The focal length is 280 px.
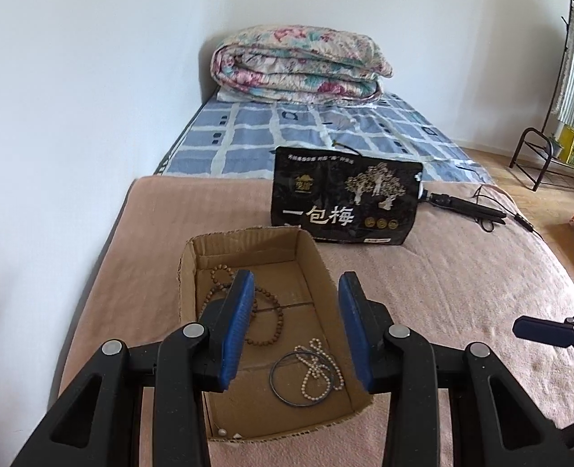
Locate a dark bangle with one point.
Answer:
(282, 387)

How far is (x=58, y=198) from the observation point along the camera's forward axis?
282mm

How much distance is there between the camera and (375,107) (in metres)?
1.13

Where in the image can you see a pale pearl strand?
[317, 367]

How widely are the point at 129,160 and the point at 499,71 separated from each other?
2.23 meters

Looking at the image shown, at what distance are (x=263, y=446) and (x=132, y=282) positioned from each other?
0.28 meters

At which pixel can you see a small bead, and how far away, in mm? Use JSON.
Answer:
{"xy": [222, 432], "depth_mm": 228}

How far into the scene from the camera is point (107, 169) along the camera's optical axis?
40.8cm

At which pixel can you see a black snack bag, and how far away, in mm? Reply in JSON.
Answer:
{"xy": [345, 201], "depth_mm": 423}

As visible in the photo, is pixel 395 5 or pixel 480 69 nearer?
pixel 395 5

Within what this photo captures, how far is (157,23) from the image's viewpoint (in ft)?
1.52

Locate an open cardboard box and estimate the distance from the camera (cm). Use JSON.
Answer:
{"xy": [321, 266], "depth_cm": 34.5}

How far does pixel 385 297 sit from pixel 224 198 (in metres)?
0.34

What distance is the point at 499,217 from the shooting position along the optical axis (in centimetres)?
52.0

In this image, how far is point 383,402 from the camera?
0.27 metres

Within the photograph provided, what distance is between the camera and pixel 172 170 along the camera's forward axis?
0.61 metres

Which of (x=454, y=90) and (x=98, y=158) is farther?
(x=454, y=90)

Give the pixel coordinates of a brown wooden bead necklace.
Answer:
[269, 320]

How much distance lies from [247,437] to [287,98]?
43.10 inches

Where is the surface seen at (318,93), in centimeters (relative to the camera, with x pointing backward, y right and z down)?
(-102.3, 12.5, -56.4)

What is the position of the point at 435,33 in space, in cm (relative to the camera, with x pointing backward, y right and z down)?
(-117.6, 89.9, -118.3)

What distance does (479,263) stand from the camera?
0.44 meters

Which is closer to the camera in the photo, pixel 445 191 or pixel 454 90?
pixel 445 191
